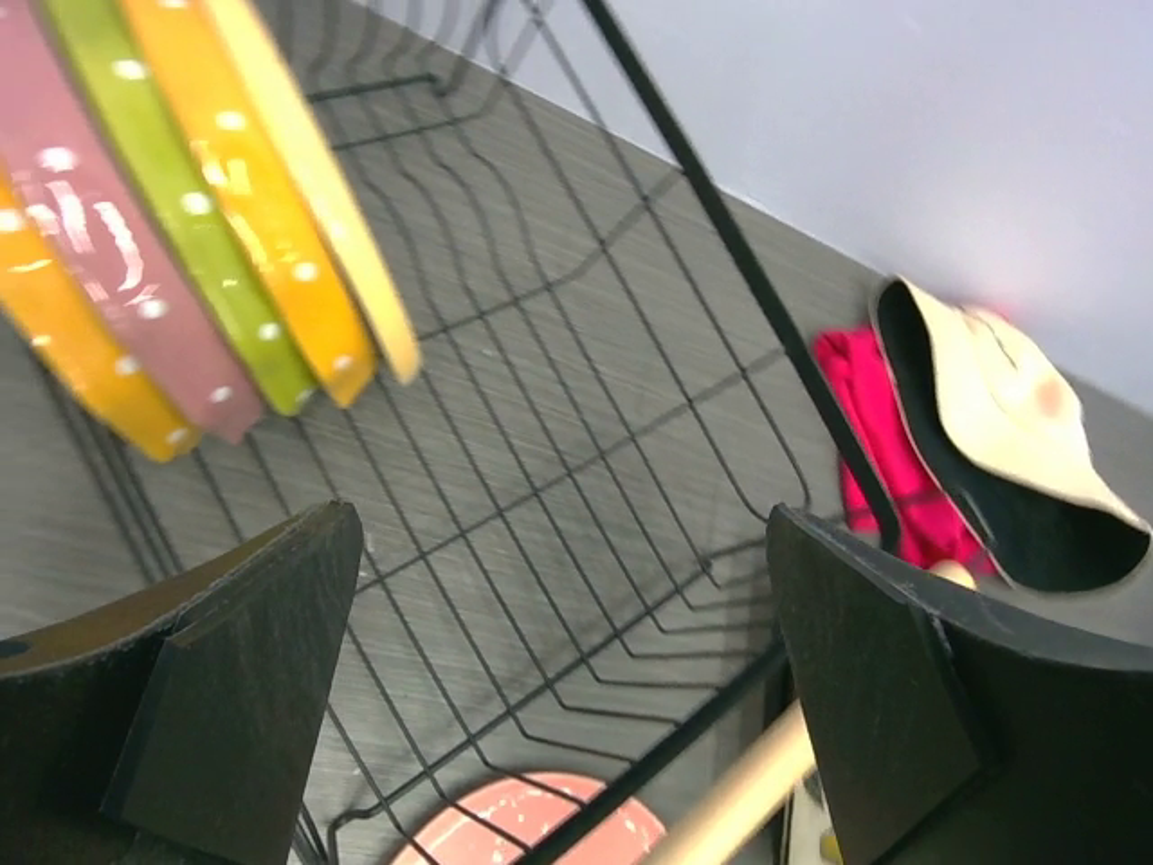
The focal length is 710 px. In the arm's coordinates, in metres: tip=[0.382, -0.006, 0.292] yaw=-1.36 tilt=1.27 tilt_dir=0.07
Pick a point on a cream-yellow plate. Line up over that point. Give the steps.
Cream-yellow plate: pixel (271, 81)
Spot straight below the gripper: (355, 632)
Gap right in the image ≈ -0.077 m
Gap up in the image ≈ 0.162 m
Image right, in the arm's axes = (cos(yaw), sin(yaw)) = (cos(-1.36), sin(-1.36)) = (0.209, -0.978)
Image up, in the arm's axes = (-sin(yaw), cos(yaw)) = (0.978, 0.209)
Move = gap right × image right + gap up × image up = -0.077 × (0.209, -0.978) + 0.162 × (0.978, 0.209) = (0.142, 0.109) m
Goal = tip + move = (0.382, -0.006) + (0.142, 0.109) = (0.524, 0.103) m
Distance to move = √(0.142² + 0.109²) = 0.179 m
Already lined up (within 0.02 m)? 0.179 ≥ 0.02, so no
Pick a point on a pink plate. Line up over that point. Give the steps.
Pink plate: pixel (517, 806)
Spot straight below the gripper: (355, 632)
Gap right in the image ≈ 0.095 m
Gap up in the image ≈ -0.089 m
Image right, in the arm's axes = (cos(yaw), sin(yaw)) = (cos(-1.36), sin(-1.36)) = (0.209, -0.978)
Image up, in the arm's axes = (-sin(yaw), cos(yaw)) = (0.978, 0.209)
Move = gap right × image right + gap up × image up = 0.095 × (0.209, -0.978) + (-0.089) × (0.978, 0.209) = (-0.067, -0.112) m
Goal = tip + move = (0.382, -0.006) + (-0.067, -0.112) = (0.315, -0.118) m
Distance to move = √((-0.067)² + (-0.112)²) = 0.131 m
Already lined up (within 0.02 m)? 0.131 ≥ 0.02, so no
